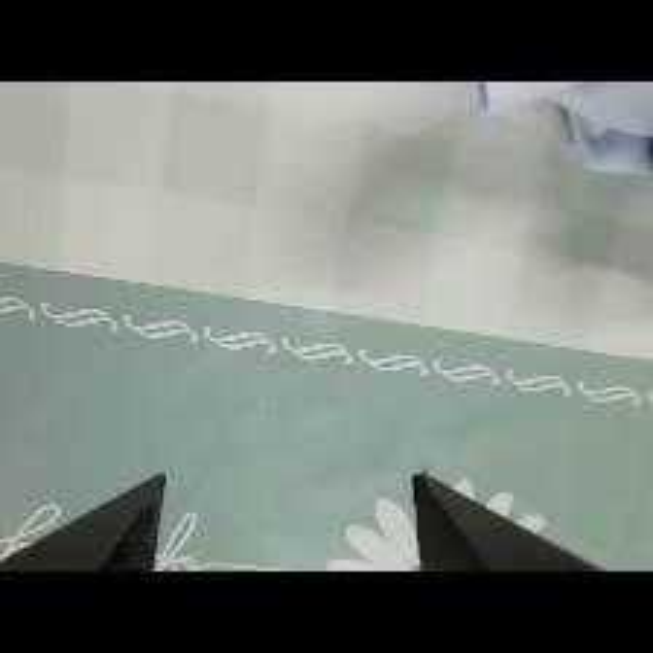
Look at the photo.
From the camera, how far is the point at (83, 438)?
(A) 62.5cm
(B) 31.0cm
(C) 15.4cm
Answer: B
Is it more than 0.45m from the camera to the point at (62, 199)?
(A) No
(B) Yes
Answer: A
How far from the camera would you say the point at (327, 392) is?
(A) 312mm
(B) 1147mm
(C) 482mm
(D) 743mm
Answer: A
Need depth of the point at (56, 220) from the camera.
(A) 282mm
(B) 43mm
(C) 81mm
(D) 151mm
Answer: A
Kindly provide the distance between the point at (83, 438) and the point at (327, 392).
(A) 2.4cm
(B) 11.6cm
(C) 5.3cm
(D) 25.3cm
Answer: B
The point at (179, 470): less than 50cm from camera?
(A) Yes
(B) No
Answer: A
